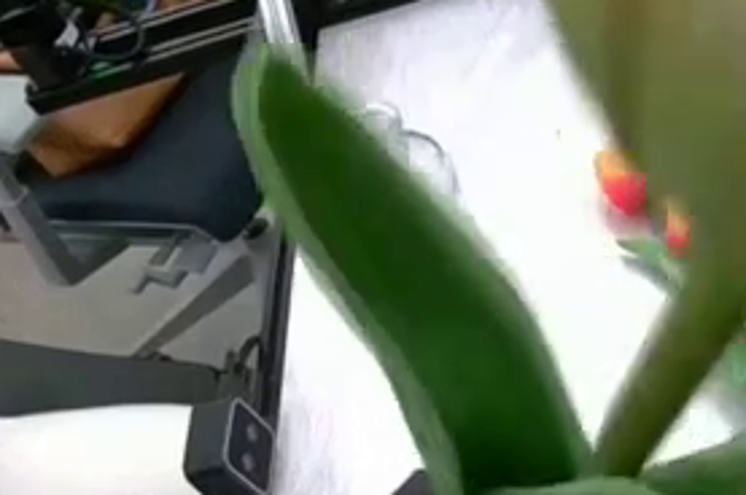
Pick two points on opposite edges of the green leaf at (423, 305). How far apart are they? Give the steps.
True size ≈ 1.4 cm
Endpoints: (365, 337), (495, 266)
Size in the image = √((495 - 365)² + (337 - 266)²) = 148 px
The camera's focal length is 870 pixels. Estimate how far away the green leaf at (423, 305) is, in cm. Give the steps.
Depth = focal length · true size / size in the image = 870 · 1.4 / 148 = 8.2 cm
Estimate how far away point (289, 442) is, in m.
0.501
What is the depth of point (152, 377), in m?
0.804
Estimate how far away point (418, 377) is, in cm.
8.5
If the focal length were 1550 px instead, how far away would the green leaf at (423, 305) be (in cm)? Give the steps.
Depth = focal length · true size / size in the image = 1550 · 1.4 / 148 = 14.7 cm
